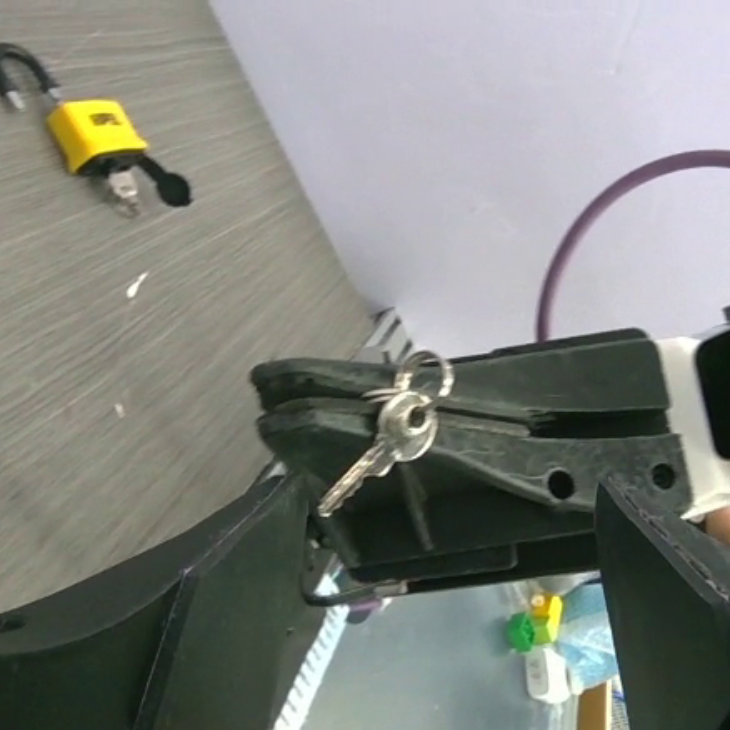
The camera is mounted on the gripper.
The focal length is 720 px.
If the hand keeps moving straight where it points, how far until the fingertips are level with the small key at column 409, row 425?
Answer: 0.016 metres
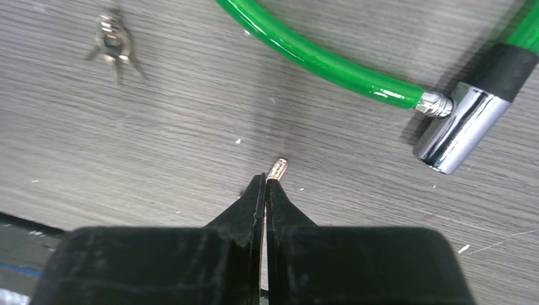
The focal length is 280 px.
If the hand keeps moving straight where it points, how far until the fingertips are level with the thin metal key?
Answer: 0.057 metres
